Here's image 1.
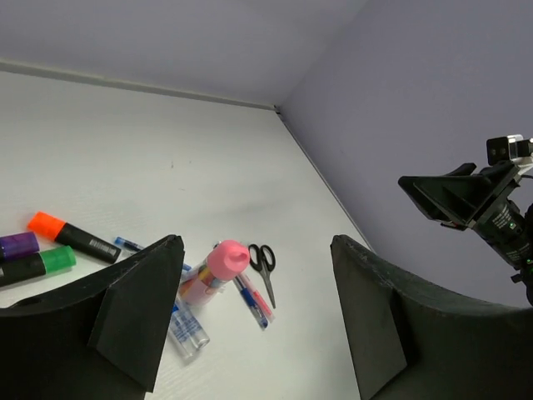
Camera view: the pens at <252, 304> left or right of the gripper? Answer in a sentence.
For the pens at <252, 304>, it's left.
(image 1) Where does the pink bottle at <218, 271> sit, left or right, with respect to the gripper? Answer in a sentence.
I'd say left.
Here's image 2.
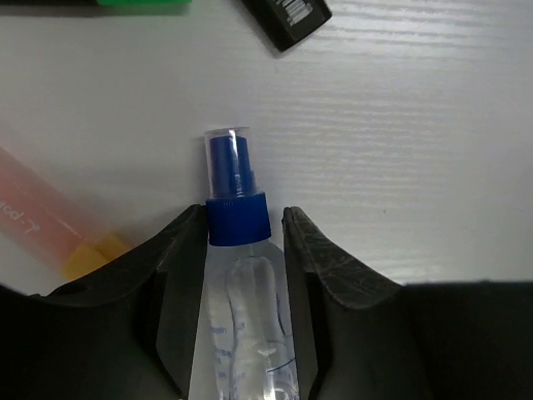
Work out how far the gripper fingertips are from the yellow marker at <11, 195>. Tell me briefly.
About 8.2 cm.
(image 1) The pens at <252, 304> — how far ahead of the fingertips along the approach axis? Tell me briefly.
11.7 cm along the approach axis.
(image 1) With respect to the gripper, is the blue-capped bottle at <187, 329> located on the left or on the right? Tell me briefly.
Left!
